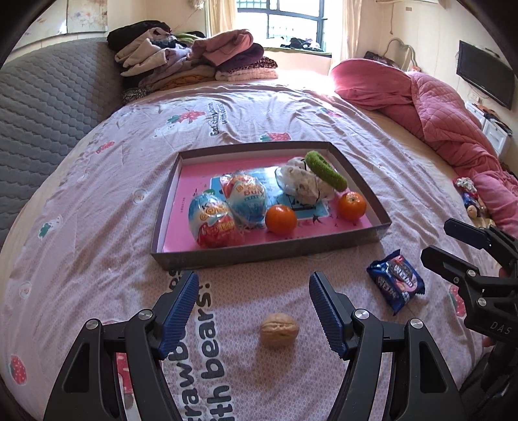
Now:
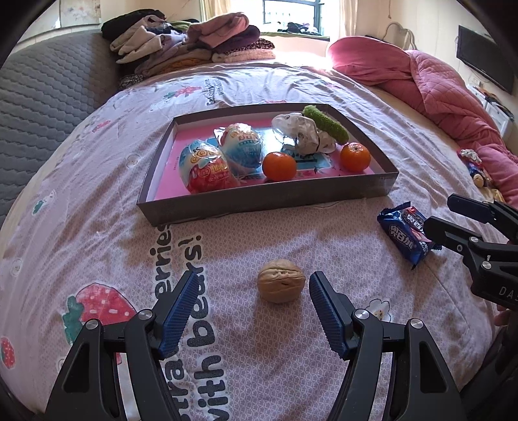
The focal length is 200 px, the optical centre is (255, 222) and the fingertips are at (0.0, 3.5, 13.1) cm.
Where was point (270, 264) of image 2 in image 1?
[271, 317]
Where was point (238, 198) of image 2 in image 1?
[243, 252]
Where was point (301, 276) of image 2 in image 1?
[295, 328]
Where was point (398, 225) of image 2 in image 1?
[384, 276]
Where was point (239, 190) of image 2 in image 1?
[243, 247]
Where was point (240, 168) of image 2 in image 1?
[245, 221]
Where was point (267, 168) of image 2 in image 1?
[270, 222]
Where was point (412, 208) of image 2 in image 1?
[400, 257]
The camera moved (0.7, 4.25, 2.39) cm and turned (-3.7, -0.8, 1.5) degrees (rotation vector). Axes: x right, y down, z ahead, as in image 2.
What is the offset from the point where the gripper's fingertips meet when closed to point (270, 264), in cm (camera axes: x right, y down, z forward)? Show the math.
In image 1: (271, 317)
Lens distortion: too large to triangulate
Estimated depth: about 14.0 cm
Right of the camera = (x - centre x) * depth / focal length = (270 - 255) * 14.0 / 200 = 1.1 cm
Down from the camera = (y - centre y) * depth / focal length = (264 - 222) * 14.0 / 200 = 2.9 cm
From the fingertips = (right, down, depth) - fingertips = (1.1, 2.9, 14.0) - (0.0, 3.5, 13.1) = (1.1, -0.6, 0.9) cm
Between the fingers? maybe
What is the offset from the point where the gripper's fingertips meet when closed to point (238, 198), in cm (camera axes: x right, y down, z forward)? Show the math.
In image 1: (243, 252)
Lens distortion: small
With the camera's turn undone = (243, 252) rotated by (3.7, 0.8, -1.5) degrees = (246, 239)
Shift in y = 239 - 198 = 41 px
Pixels from centre = 239 - 222 = 17 px
Depth = (focal length * move down - pixels from centre * move ahead) / shift = (200 * 4.25 - 17 * 2.39) / 41 = (850 - 40.63) / 41 = 809.37 / 41 = 19.7 cm
Right of the camera = (x - centre x) * depth / focal length = (238 - 255) * 19.7 / 200 = -1.7 cm
Down from the camera = (y - centre y) * depth / focal length = (198 - 222) * 19.7 / 200 = -2.4 cm
From the fingertips = (right, down, depth) - fingertips = (-1.7, -2.4, 19.7) - (0.0, 3.5, 13.1) = (-1.7, -5.9, 6.6) cm
Between the fingers? no
